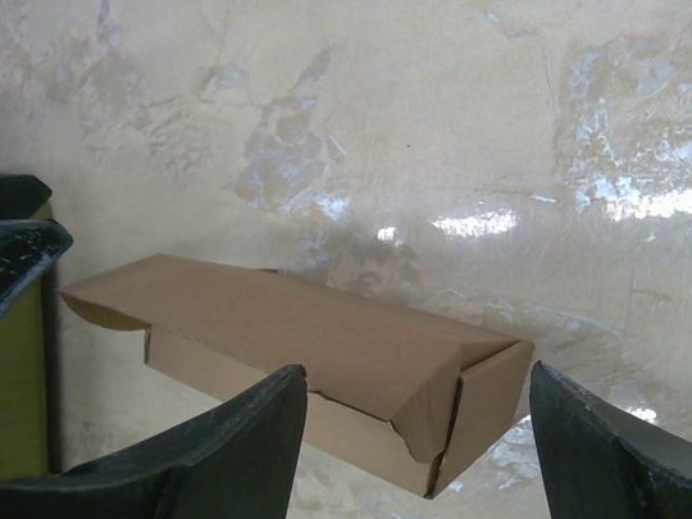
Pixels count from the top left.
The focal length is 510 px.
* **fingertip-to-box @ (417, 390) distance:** 1.6 cm
